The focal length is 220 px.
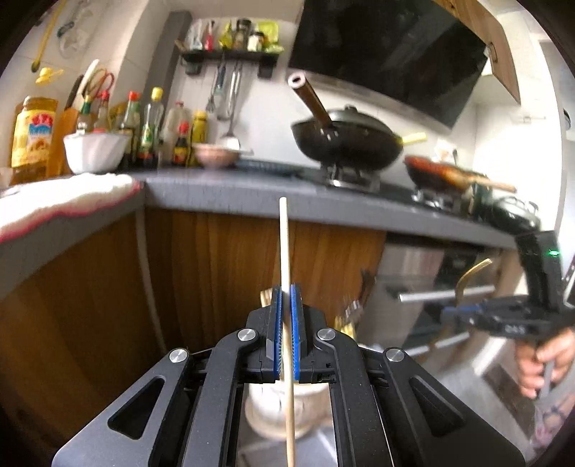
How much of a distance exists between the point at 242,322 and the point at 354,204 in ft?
1.06

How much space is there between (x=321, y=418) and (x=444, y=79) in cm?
128.7

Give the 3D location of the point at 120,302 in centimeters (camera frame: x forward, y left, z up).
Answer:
(27.0, 26.9, -10.4)

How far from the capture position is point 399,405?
0.144 ft

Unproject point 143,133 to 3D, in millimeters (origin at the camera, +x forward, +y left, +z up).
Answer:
(483, 415, 298)

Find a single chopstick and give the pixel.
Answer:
[284,244]

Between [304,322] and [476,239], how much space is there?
600 millimetres

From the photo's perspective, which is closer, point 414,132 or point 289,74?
point 289,74

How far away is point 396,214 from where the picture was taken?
14.43 inches

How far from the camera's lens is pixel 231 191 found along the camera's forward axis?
0.32m

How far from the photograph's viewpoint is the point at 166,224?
345 mm

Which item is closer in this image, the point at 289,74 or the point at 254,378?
the point at 254,378

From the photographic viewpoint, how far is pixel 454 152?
93.0cm

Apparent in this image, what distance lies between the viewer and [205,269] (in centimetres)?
38.5

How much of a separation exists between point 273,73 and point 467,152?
1.18 m

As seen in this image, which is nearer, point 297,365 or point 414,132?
point 297,365

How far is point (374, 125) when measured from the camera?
0.48 meters

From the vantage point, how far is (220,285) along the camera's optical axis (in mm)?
399
